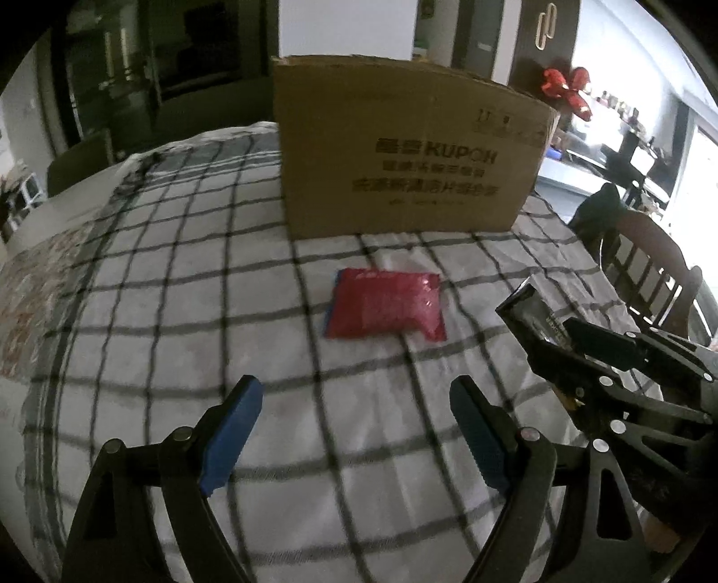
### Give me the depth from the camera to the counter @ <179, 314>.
The counter @ <179, 314> sits about 182mm away.

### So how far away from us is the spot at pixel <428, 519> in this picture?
111mm or so.

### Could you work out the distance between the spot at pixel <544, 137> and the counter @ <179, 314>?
Best guess: 335mm.

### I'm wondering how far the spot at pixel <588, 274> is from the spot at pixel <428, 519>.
Roughly 301mm.

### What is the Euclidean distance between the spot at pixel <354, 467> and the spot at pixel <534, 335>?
About 117mm.

